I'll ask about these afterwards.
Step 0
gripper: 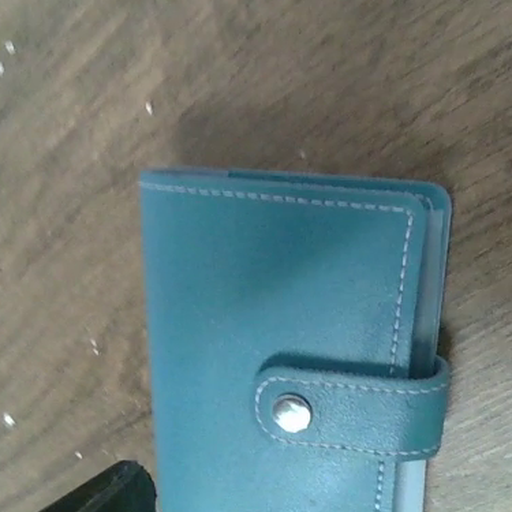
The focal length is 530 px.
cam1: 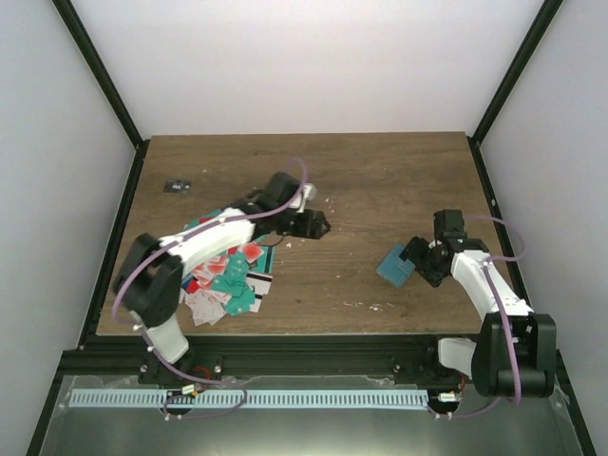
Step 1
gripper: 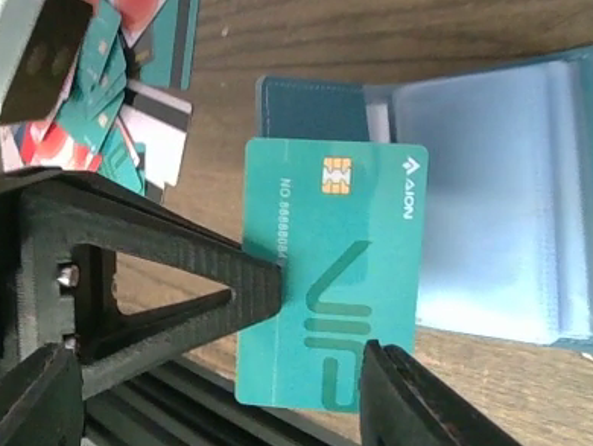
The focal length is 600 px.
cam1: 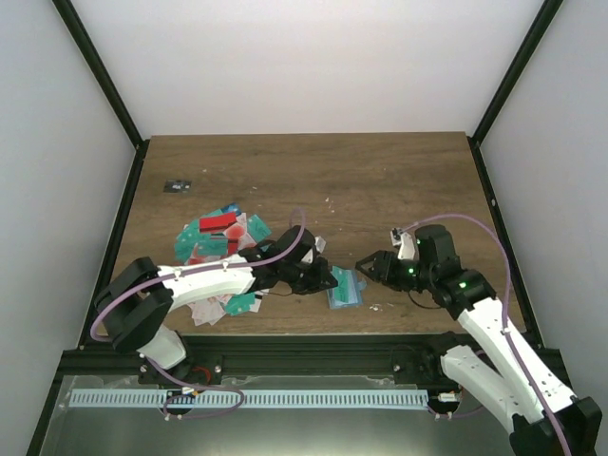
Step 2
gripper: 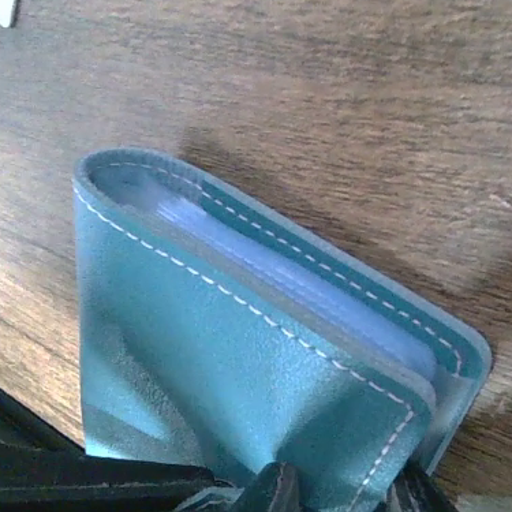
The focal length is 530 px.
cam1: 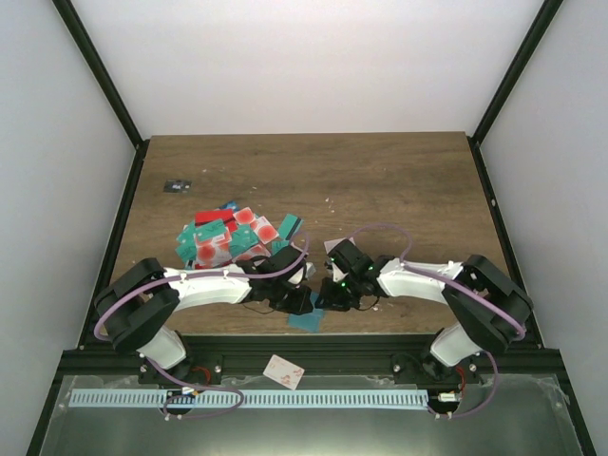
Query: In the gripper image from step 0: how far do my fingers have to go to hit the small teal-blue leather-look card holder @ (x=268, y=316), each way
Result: 1.8 centimetres left, then 1.4 centimetres up, then 4.3 centimetres forward
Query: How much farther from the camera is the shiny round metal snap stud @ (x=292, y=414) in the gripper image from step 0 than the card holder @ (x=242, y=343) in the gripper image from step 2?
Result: 4.2 centimetres
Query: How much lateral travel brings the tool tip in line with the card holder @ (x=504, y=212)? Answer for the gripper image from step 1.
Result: 10.2 centimetres right
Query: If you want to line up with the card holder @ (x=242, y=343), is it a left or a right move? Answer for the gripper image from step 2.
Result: left
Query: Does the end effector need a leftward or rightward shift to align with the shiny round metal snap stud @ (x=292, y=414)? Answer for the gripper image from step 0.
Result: left
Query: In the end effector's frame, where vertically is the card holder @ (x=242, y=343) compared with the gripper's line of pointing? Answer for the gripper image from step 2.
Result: 2.9 centimetres up
